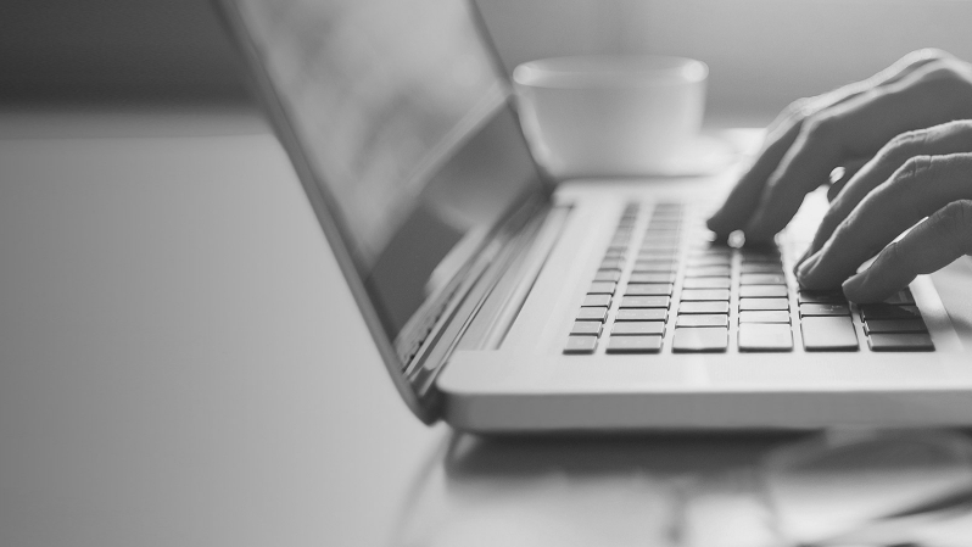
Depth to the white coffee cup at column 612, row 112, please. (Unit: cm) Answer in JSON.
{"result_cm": 71.2}
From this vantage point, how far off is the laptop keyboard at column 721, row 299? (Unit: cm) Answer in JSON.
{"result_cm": 44.4}
